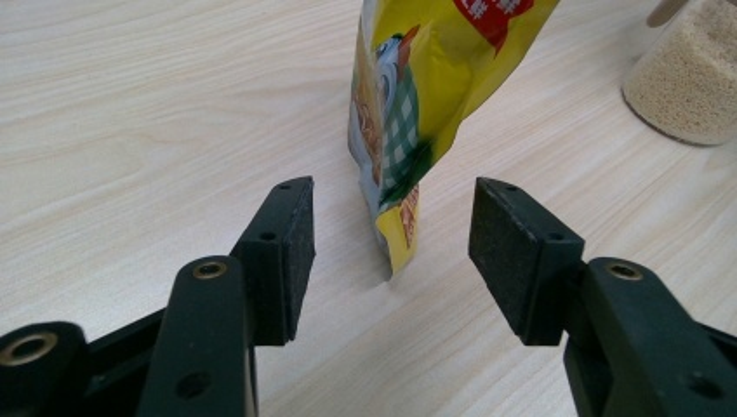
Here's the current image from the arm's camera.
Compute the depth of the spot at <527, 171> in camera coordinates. The spot at <527, 171> sits about 21 centimetres away.
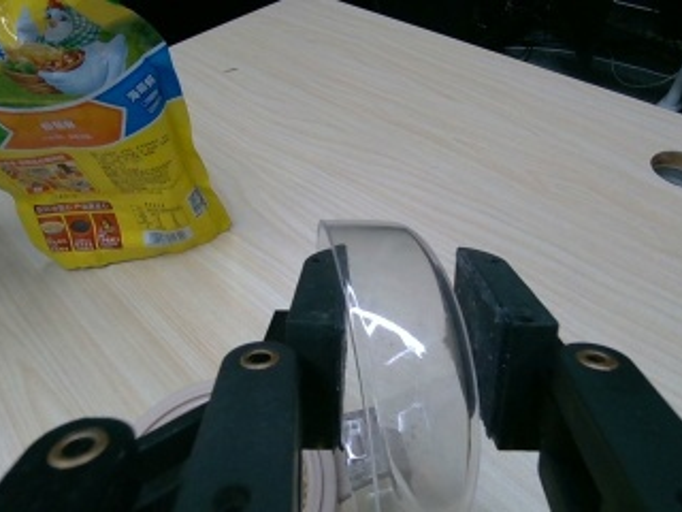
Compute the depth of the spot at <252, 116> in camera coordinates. The spot at <252, 116> sits about 46 centimetres away.
